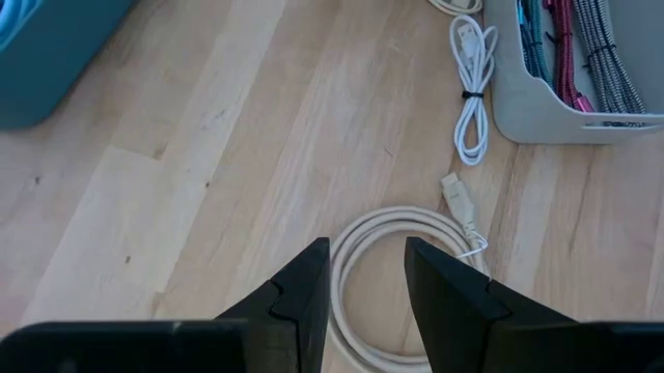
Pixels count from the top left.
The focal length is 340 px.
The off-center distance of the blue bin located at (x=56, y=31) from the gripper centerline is 8.4 in left.
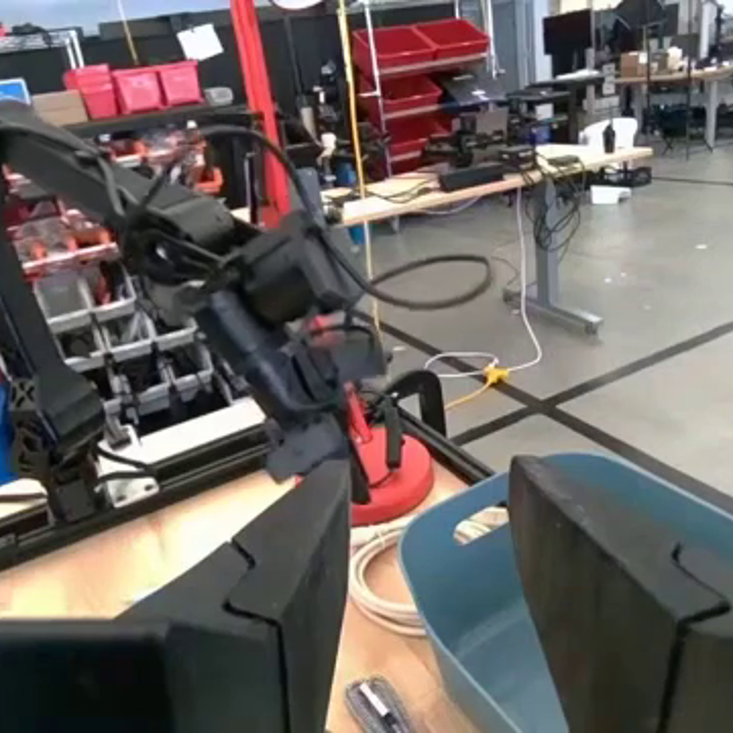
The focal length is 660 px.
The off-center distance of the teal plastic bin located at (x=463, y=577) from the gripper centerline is 2.4 in right.
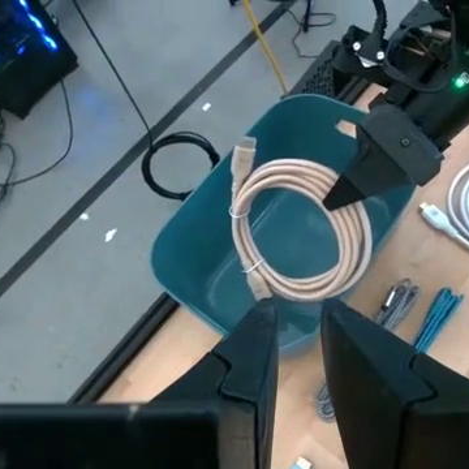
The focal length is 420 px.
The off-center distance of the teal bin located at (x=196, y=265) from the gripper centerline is 3.2 in left.
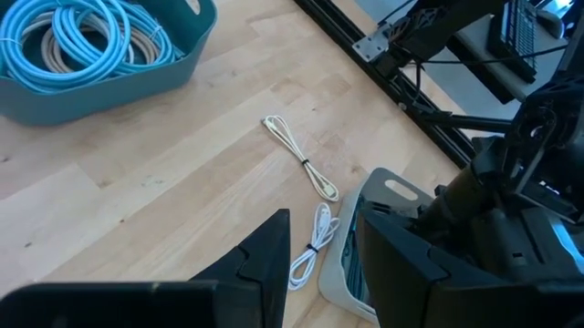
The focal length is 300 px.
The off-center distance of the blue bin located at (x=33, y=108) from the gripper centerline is 11.3 in left.
